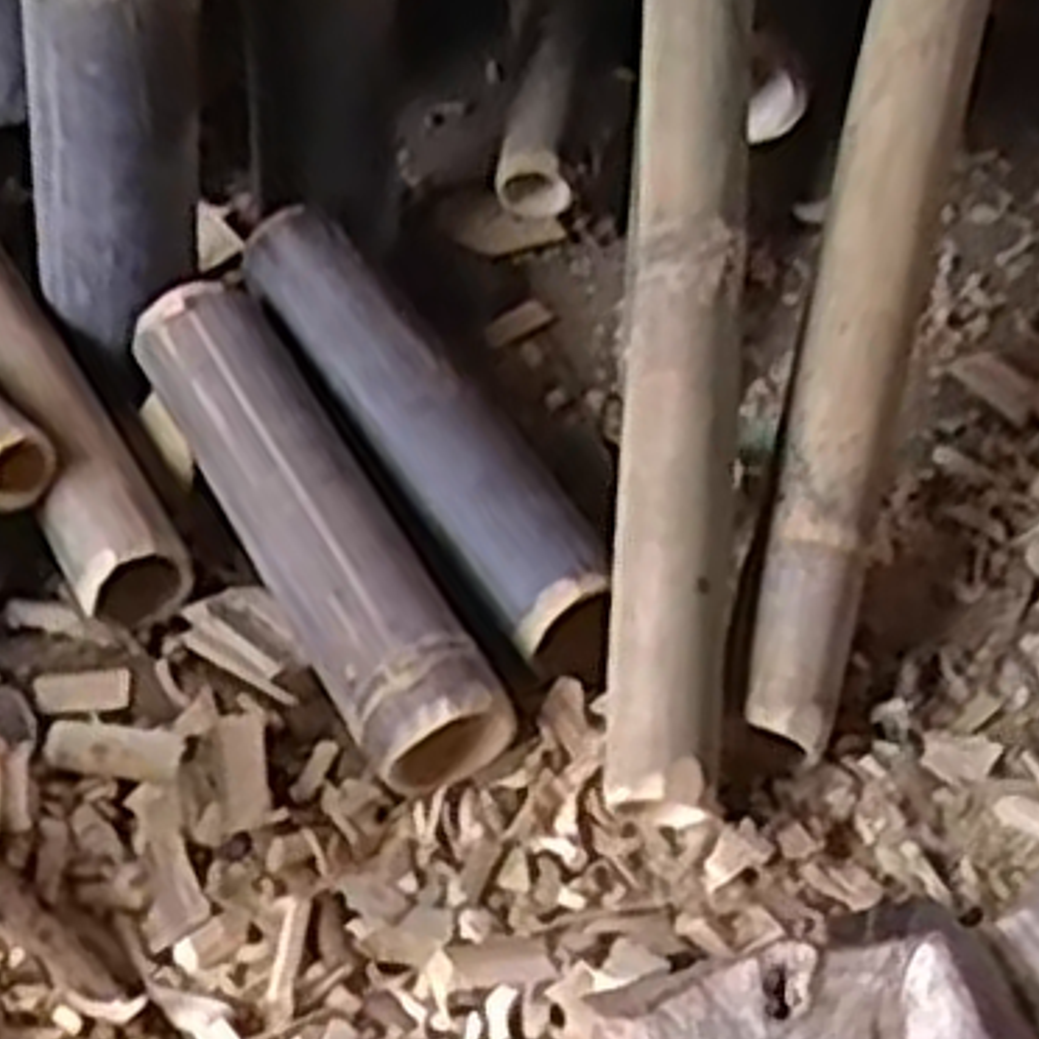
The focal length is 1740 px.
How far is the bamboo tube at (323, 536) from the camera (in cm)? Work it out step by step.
Endpoints: (161, 296), (474, 777)
Physical size ≈ 24.6 cm
Apparent size = √((474 - 161)² + (777 - 296)²) = 574 px
Distance from the camera = focal length × physical size / apparent size = 1740 × 24.6 / 574 = 74.6 cm
